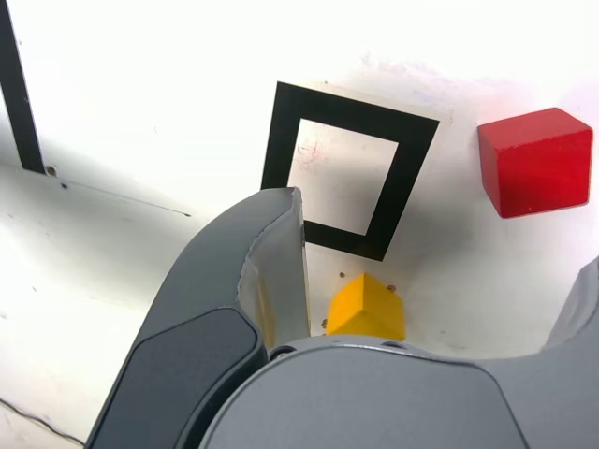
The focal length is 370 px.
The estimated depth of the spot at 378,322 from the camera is 9.6 in.
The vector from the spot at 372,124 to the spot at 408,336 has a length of 7.1 in.
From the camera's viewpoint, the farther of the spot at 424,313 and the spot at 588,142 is the spot at 424,313.
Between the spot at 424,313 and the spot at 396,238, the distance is 2.9 in.
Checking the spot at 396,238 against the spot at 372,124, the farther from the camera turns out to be the spot at 396,238.
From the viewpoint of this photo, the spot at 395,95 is 8.1 in away.
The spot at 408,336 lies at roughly 11.8 in from the camera.
